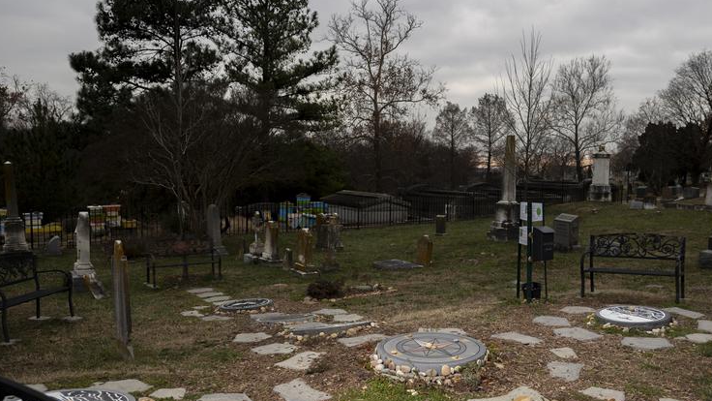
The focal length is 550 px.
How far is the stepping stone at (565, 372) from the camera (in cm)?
502.7
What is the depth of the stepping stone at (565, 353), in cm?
553.5
